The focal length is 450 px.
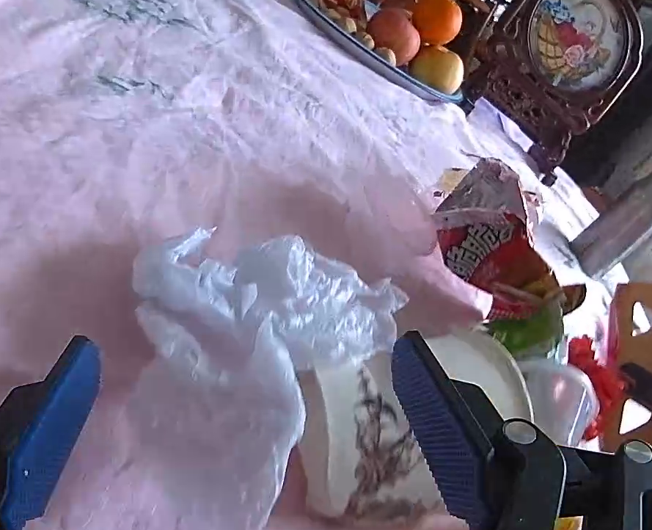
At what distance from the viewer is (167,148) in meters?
0.219

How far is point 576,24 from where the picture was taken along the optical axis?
57.7 cm

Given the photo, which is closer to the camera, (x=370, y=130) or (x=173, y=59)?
(x=173, y=59)

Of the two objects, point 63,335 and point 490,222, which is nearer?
point 63,335

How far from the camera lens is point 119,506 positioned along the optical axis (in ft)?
0.348

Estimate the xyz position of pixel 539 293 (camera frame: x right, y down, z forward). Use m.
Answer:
(0.120, 0.018, 0.233)

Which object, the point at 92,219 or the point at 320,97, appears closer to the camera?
the point at 92,219

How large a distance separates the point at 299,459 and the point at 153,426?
0.053m

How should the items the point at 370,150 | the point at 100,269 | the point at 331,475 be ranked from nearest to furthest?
1. the point at 331,475
2. the point at 100,269
3. the point at 370,150

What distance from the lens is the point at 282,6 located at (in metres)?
0.500

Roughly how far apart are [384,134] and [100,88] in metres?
0.257

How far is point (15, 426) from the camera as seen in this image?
0.214ft

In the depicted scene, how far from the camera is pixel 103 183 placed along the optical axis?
18.0 centimetres

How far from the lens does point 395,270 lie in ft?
0.894

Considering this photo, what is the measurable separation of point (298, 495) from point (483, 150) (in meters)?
0.548

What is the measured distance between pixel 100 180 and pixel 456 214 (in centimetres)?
19.4

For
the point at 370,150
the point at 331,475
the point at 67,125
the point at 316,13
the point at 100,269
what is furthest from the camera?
the point at 316,13

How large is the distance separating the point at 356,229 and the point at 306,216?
0.037 metres

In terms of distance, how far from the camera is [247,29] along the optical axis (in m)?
0.383

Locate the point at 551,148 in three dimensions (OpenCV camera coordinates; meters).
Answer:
(0.410, -0.193, 0.718)

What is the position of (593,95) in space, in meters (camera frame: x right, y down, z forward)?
(0.479, -0.272, 0.646)

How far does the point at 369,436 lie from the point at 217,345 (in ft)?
0.185

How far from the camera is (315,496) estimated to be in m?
0.129
